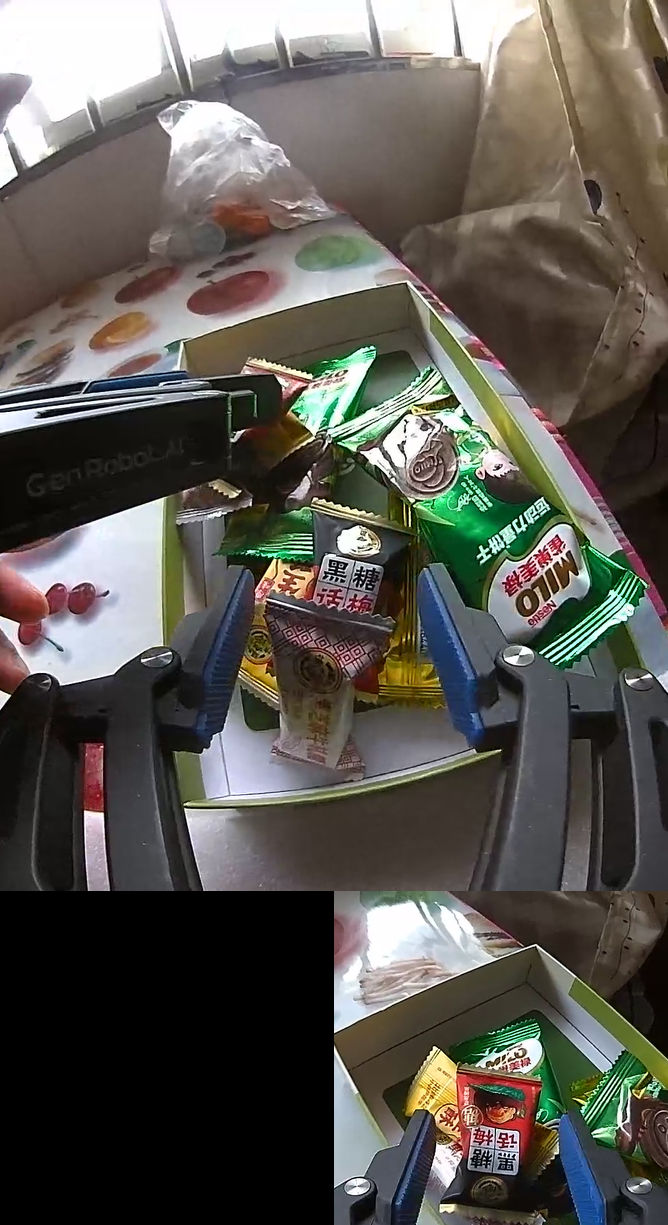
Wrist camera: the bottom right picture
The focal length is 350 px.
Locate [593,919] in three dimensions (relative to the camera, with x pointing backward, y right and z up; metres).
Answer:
(-0.510, 0.149, 0.219)

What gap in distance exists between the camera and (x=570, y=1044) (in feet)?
0.729

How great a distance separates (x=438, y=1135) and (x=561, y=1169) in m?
0.058

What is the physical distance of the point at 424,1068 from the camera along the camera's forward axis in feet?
0.567

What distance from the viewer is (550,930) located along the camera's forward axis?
51.3cm

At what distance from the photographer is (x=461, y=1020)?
218 millimetres

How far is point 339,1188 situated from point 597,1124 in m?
0.117

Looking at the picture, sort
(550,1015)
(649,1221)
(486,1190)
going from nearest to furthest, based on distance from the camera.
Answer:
(649,1221) → (486,1190) → (550,1015)

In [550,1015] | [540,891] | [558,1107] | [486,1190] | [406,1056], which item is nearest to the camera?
[486,1190]

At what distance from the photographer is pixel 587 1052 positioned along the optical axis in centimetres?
22.0

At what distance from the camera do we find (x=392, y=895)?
303 mm

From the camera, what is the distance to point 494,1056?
0.637 feet

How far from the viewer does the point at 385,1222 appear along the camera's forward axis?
0.070m

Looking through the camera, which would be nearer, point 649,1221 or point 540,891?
point 649,1221

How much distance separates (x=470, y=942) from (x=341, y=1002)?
116mm

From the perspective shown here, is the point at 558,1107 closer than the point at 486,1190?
No

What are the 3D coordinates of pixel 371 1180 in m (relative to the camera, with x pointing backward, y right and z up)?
(-0.080, -0.033, -0.031)

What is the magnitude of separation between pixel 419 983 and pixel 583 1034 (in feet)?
0.395

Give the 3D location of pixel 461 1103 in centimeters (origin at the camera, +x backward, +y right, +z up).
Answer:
(-14.4, -1.7, -1.9)

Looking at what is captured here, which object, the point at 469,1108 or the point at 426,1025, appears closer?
the point at 469,1108

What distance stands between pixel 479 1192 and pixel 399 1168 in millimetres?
50

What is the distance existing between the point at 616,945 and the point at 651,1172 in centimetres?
45.0

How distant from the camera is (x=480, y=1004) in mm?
227
